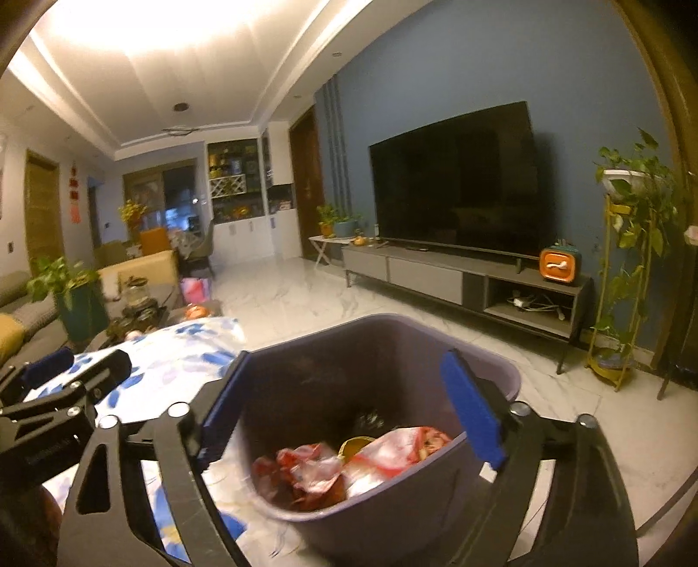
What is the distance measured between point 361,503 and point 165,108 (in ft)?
14.583

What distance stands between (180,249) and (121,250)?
0.842m

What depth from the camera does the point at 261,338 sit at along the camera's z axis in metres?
1.704

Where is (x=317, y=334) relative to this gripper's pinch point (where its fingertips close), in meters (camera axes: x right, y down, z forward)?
(-0.039, 0.024, 0.207)

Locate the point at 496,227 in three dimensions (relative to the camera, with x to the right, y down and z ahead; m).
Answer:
(0.840, -0.337, 1.342)

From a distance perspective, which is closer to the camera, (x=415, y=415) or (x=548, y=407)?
(x=415, y=415)

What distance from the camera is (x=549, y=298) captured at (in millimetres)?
1143

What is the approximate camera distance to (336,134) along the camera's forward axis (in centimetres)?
284.4

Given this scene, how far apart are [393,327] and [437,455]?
0.728 feet

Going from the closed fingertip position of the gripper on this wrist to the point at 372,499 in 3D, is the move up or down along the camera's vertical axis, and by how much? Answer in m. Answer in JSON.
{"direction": "down", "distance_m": 0.080}

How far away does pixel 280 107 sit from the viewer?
3365 mm

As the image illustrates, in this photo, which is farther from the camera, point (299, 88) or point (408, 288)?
point (299, 88)

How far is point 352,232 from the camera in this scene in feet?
8.906

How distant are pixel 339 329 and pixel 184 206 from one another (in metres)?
5.080

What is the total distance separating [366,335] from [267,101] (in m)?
4.367

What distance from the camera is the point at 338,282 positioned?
2.762 m

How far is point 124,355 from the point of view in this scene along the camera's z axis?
11.1 centimetres

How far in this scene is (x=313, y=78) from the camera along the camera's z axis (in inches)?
101.57

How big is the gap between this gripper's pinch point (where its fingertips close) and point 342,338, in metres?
0.220

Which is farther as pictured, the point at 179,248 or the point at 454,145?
the point at 179,248

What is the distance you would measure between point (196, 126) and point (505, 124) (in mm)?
4722

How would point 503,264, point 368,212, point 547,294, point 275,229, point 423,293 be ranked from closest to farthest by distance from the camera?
point 547,294 < point 503,264 < point 423,293 < point 368,212 < point 275,229

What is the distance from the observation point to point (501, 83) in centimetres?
108.2

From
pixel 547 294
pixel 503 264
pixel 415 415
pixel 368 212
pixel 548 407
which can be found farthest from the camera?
pixel 368 212

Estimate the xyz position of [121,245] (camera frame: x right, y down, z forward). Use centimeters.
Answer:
(-255.6, -46.1, 223.7)

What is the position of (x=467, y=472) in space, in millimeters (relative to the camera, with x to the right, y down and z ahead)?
(97, 151, 165)

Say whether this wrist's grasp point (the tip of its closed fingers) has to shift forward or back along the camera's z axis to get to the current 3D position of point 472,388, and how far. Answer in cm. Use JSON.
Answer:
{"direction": "back", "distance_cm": 4.4}
